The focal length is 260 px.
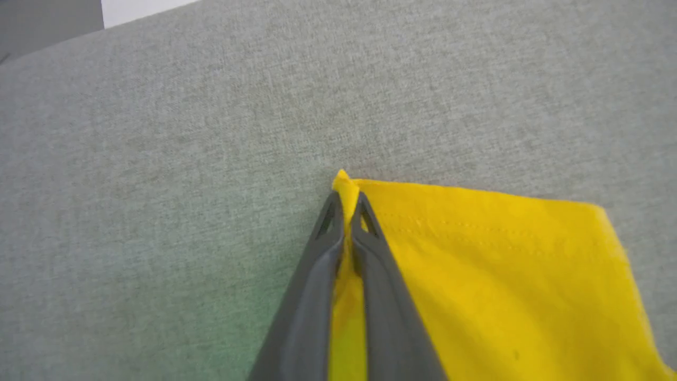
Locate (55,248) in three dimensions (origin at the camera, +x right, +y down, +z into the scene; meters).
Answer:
(-0.113, 0.027, 0.098)

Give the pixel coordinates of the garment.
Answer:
(476, 254)

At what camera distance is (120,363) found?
0.09 metres

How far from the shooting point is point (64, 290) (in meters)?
0.10

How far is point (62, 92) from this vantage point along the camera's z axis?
0.11 metres

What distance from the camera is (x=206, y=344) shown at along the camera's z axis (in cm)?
8.9

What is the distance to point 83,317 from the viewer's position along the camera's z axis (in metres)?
0.09

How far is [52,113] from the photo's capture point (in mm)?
105

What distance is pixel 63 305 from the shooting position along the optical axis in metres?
0.10

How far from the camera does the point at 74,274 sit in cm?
9.4
